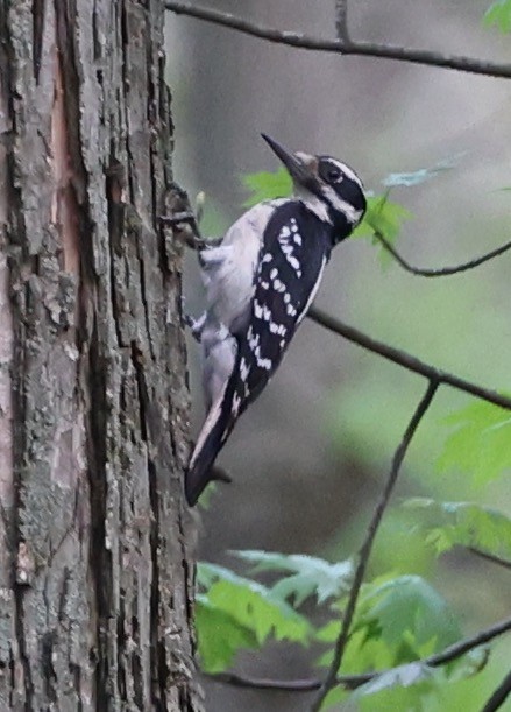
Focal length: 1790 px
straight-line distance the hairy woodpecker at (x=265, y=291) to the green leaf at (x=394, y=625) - 21.7cm
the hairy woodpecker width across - 6.5cm
